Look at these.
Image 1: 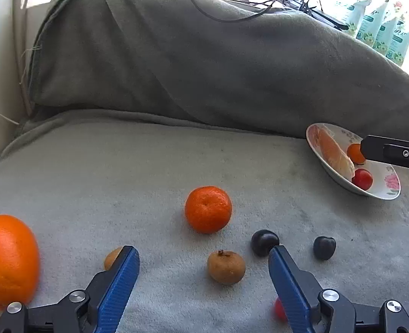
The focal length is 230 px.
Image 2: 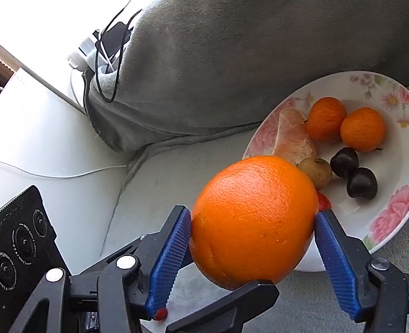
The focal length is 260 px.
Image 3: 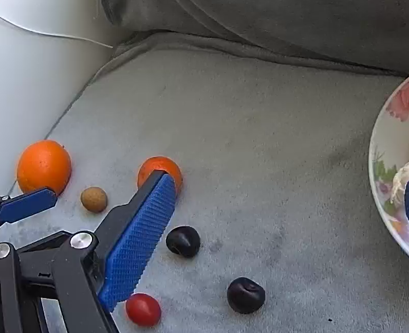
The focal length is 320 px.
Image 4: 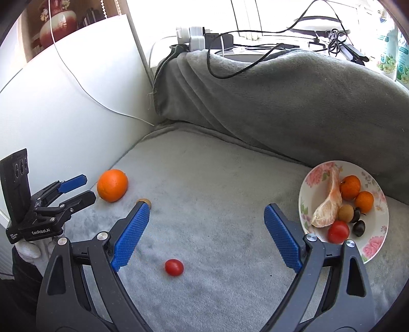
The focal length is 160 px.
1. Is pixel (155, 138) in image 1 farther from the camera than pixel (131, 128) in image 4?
no
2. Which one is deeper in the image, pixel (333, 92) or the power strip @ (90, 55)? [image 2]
the power strip @ (90, 55)
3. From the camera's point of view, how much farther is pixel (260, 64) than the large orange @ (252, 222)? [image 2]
about 11.9 cm
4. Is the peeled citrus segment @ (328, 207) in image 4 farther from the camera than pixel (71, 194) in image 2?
no
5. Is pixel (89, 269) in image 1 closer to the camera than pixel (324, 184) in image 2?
yes
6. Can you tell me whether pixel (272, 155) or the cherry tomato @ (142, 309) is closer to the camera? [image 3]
the cherry tomato @ (142, 309)
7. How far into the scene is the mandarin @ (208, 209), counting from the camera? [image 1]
about 18.6 cm
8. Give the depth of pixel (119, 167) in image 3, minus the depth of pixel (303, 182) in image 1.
5.0 cm
